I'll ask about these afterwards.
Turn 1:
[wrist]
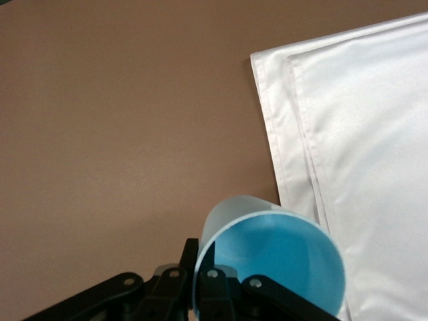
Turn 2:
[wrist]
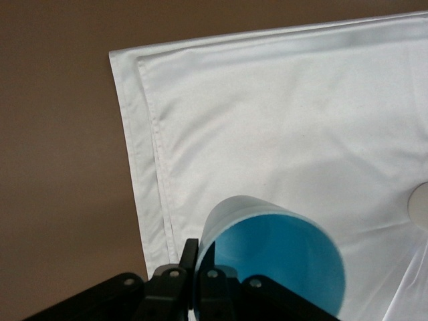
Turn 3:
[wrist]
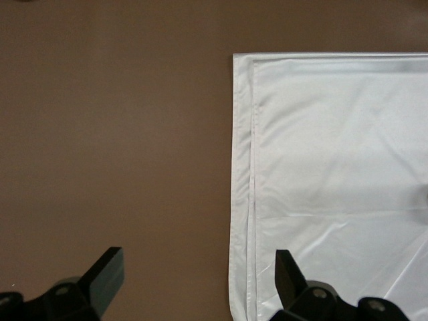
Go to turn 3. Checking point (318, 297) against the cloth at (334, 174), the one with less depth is point (318, 297).
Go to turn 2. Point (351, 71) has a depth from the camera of 0.422 metres.
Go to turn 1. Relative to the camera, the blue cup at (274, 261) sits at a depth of 0.186 metres.
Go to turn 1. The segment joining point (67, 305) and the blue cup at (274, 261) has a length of 0.134 metres.
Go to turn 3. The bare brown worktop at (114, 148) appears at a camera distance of 0.592 metres.
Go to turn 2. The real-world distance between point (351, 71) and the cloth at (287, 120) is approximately 0.134 metres.
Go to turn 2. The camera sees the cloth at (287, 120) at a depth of 0.423 metres.
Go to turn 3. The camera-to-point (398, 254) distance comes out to 0.602 metres.
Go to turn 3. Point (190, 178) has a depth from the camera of 0.595 metres.
